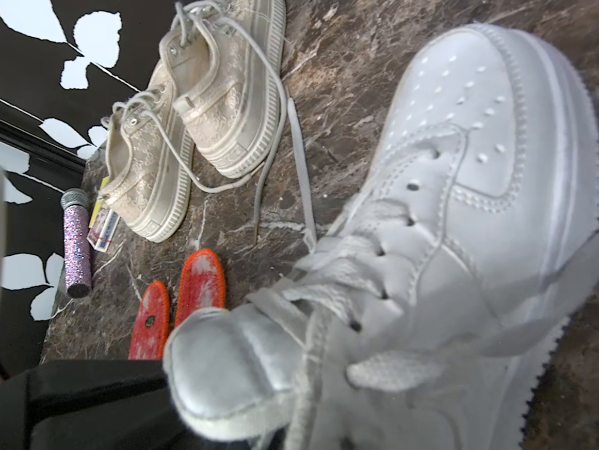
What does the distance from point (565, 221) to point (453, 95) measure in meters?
0.058

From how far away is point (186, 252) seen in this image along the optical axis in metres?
0.370

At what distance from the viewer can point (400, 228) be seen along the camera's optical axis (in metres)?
0.121

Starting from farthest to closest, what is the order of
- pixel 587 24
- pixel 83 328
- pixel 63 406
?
pixel 83 328 > pixel 587 24 > pixel 63 406

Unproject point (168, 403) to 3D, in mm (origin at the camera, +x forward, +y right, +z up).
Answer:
(108, -44, -56)

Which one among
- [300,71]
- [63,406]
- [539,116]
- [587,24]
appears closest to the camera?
[63,406]

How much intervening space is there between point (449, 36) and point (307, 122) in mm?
158

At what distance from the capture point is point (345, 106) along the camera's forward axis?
11.35 inches

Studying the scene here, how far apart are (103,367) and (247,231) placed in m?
0.203

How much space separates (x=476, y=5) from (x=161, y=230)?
330 mm

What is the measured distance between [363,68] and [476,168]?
188 mm

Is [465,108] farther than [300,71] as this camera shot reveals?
No

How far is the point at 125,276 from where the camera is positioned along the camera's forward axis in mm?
448

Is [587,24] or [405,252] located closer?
[405,252]

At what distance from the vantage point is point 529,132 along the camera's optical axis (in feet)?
0.423

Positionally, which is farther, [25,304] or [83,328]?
[25,304]

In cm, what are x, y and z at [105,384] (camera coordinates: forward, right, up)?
(11.1, -6.8, -5.2)

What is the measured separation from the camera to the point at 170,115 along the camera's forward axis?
40.6 cm

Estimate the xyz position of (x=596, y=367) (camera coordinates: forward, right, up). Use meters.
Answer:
(0.156, 0.117, -0.054)

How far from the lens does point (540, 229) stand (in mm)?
123

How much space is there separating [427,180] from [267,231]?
0.184 meters

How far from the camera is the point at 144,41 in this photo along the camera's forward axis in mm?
550

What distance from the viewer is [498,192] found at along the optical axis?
0.124 m
